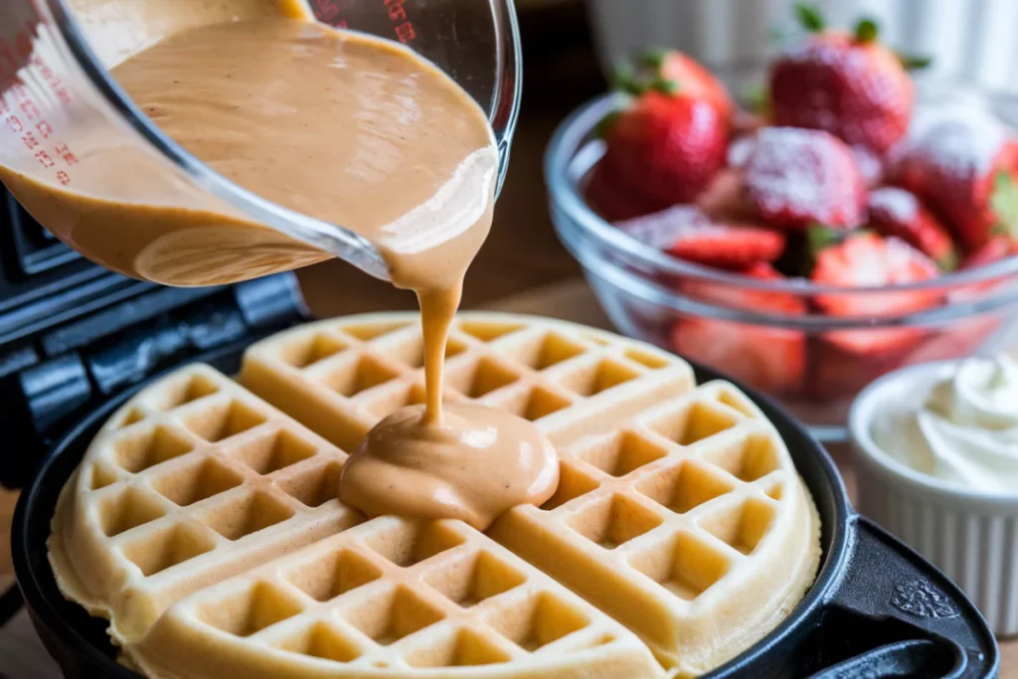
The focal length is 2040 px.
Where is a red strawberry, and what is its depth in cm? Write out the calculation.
Location: (707, 239)
Edge pixels: (617, 224), (783, 249)
Size in pixels = sqrt((783 - 617)**2 + (249 - 224)**2) = 168 px
Actual size ~ 4.3 cm
Distance from the camera = focal length * actual size / size in pixels = 2040 * 4.3 / 168 = 52.2 cm
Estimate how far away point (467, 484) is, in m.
0.40
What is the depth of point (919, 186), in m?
0.54
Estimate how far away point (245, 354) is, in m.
0.46
